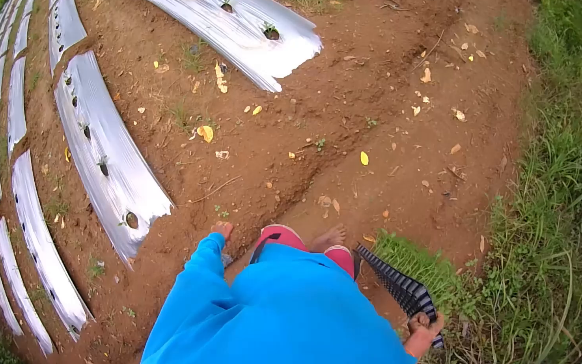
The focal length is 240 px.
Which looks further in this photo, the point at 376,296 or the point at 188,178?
the point at 188,178

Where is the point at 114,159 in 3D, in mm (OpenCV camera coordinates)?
(-1100, -138, 1217)

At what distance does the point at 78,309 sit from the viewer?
4.078ft

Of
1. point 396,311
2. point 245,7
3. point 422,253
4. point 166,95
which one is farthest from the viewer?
point 166,95

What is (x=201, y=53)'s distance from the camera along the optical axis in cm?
141.5

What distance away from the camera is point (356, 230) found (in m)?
1.332

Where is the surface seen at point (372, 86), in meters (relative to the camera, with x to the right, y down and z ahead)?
(0.479, -0.551, 1.285)

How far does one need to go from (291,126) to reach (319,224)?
574 mm

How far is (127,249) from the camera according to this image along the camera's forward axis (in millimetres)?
1205

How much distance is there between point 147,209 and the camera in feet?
3.938

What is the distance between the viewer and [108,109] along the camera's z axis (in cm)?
128.2

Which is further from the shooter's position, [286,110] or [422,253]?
[286,110]

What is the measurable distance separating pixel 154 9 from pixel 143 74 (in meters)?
0.705

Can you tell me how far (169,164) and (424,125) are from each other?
162.7cm

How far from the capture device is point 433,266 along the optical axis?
1.841ft

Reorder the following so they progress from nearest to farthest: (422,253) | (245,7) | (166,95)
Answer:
(422,253)
(245,7)
(166,95)

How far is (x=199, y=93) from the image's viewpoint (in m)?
1.466

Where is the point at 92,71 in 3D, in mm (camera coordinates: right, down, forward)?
(-1655, -936, 1364)

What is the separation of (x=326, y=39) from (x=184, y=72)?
989 mm

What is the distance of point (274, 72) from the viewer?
1272mm

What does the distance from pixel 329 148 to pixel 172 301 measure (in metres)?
1.148

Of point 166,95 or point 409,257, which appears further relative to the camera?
point 166,95

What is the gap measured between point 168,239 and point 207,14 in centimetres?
149.1
